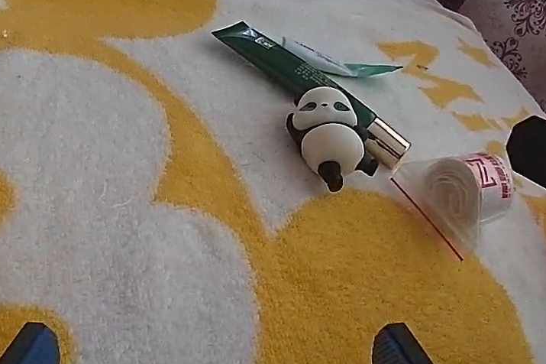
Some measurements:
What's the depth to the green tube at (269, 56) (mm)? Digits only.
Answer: 253
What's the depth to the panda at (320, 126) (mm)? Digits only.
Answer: 209
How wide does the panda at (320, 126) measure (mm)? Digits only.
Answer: 29
